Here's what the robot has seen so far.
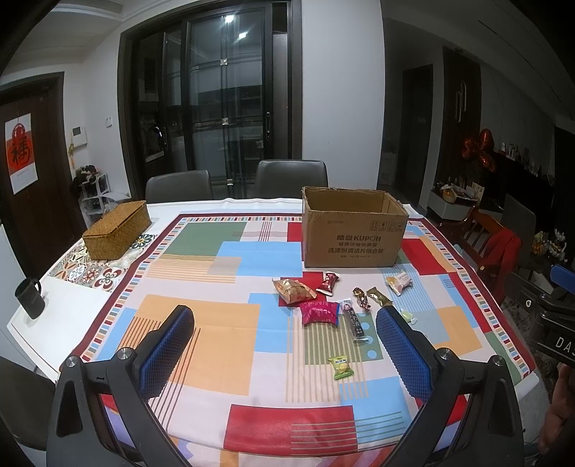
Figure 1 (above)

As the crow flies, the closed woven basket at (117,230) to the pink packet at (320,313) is 61.9 cm.
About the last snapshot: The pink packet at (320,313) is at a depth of 37.2 cm.
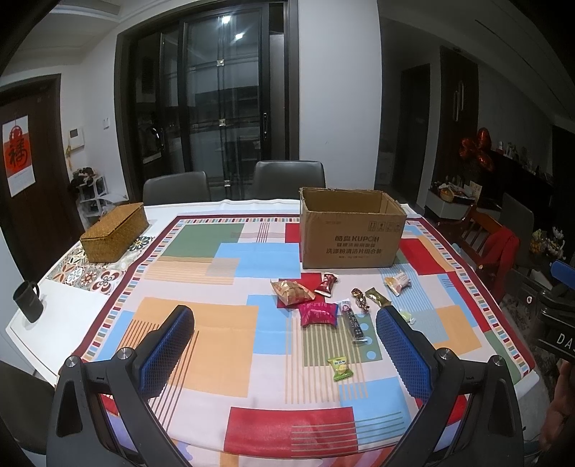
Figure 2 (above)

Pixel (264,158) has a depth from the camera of 160.3 cm.
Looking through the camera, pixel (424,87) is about 195.4 cm away.
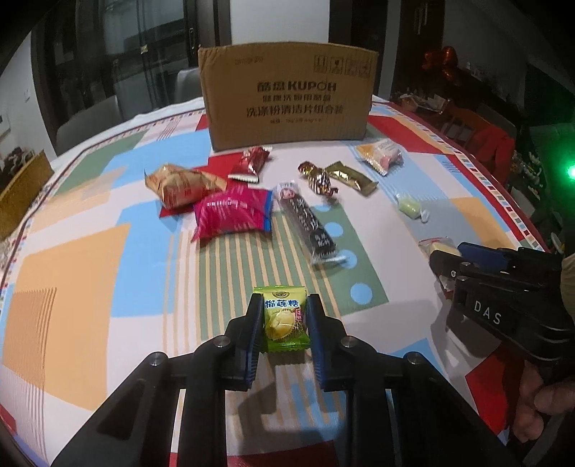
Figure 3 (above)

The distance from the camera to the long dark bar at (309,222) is 16.9 cm.
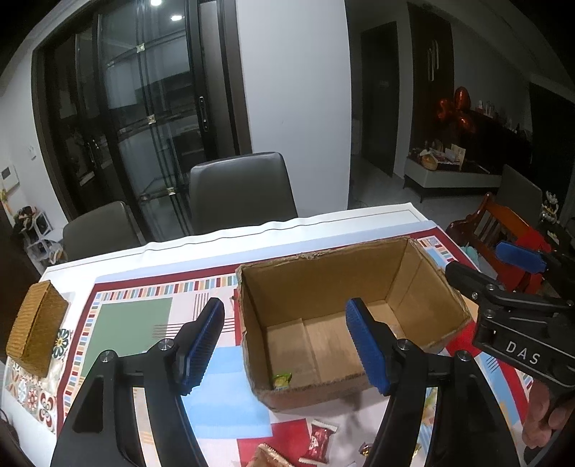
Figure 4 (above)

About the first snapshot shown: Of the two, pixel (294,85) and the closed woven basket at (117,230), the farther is pixel (294,85).
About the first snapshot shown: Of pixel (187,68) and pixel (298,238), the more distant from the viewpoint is pixel (187,68).
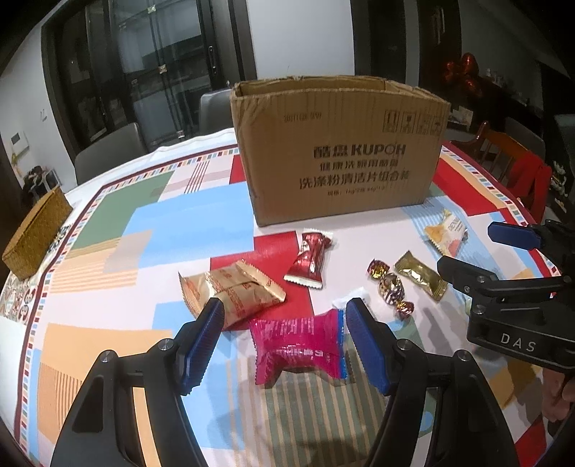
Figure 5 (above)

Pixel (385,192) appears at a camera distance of 23.9 cm.
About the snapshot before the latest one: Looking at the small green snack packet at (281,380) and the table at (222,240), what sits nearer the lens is the small green snack packet.
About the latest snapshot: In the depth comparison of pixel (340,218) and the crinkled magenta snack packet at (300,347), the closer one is the crinkled magenta snack packet at (300,347).
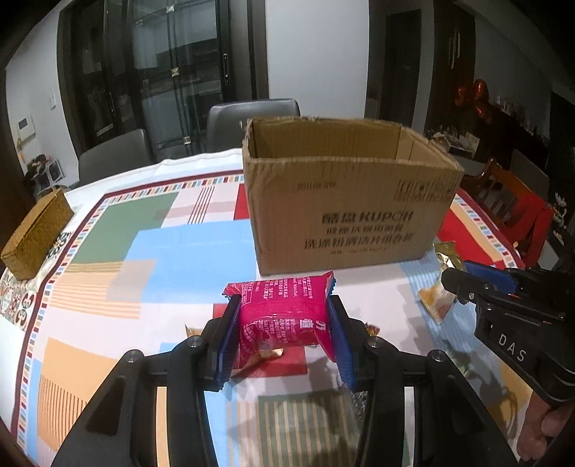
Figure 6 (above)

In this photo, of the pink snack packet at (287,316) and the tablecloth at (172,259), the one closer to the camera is the pink snack packet.
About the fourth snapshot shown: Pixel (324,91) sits 98.2 cm from the camera.
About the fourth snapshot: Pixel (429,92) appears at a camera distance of 155.1 cm.
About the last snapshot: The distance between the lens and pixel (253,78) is 101.5 cm.
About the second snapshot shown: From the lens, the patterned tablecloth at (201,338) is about 35.1 cm away.
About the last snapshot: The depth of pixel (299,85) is 102.4 cm.
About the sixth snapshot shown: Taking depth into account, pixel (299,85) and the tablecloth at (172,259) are 120.7 cm apart.
